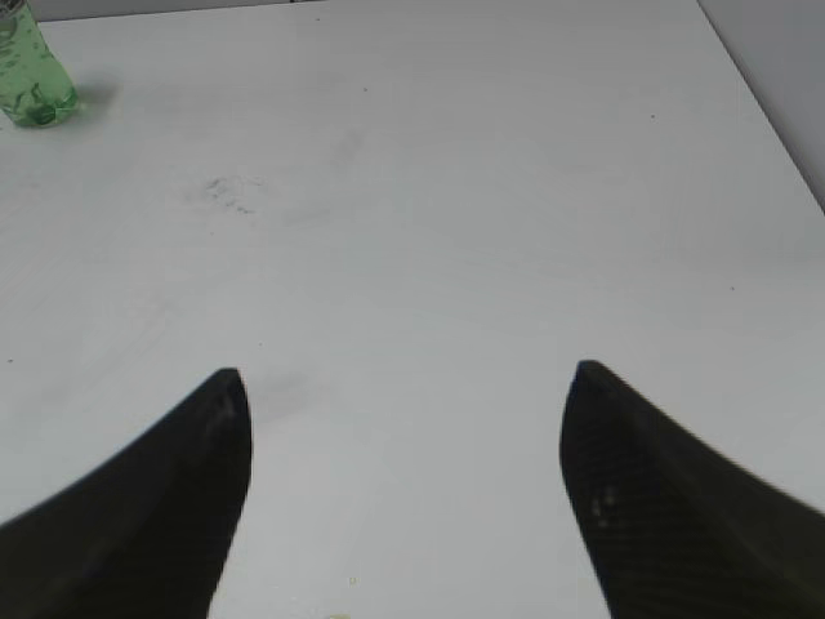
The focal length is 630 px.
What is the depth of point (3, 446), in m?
0.365
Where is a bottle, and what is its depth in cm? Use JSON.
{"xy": [39, 97], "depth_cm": 53.6}
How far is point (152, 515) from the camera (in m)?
0.075
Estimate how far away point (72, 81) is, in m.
0.588
